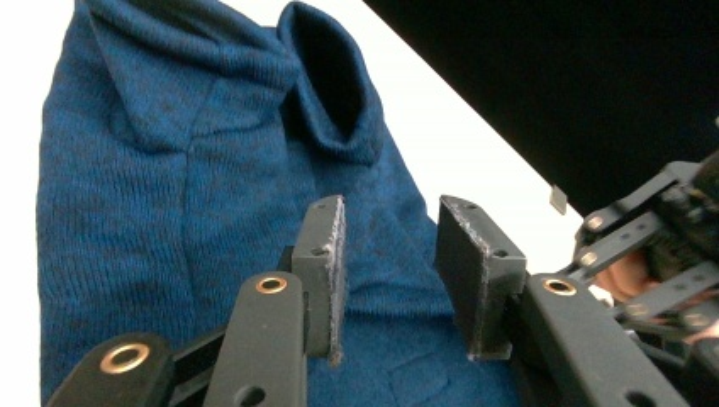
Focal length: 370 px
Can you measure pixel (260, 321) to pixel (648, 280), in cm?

23.7

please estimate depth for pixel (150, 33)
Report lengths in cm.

16.4

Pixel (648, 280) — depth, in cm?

21.0

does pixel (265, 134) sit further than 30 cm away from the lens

no

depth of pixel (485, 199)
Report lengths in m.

0.321

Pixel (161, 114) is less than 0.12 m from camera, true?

no

